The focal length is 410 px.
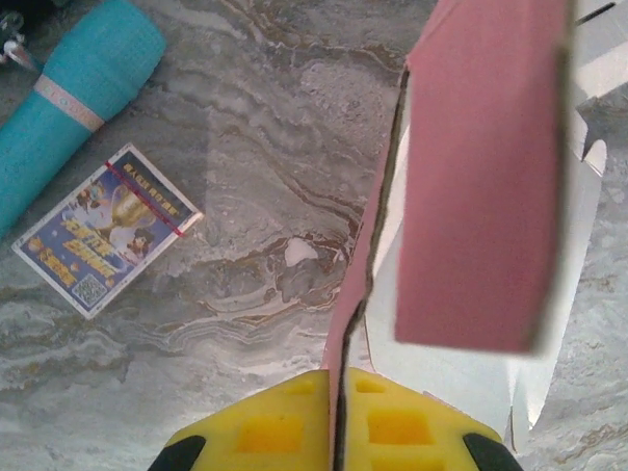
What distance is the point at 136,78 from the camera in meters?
0.237

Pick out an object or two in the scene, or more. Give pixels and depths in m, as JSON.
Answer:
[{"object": "printed card", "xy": [107, 229], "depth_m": 0.238}, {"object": "teal cylinder", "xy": [71, 104], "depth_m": 0.222}]

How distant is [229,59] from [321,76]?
63mm

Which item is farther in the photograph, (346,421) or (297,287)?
(297,287)

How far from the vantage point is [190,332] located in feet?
0.851

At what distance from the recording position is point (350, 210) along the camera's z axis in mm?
280

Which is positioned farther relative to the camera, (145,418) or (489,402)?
(489,402)

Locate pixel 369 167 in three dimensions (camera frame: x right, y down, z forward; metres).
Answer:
(0.039, -0.047, 0.284)

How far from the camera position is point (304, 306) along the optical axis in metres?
0.271

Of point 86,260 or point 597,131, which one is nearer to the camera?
point 86,260

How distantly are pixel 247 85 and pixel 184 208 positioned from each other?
95 millimetres

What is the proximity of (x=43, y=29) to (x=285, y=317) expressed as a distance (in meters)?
0.236

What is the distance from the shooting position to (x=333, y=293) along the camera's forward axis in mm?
275

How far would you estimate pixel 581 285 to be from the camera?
0.996 feet

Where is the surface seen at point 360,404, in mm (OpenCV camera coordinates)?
(8, 30, 72)

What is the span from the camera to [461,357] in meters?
0.268

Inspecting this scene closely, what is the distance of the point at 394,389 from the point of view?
77mm

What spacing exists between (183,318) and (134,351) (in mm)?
35
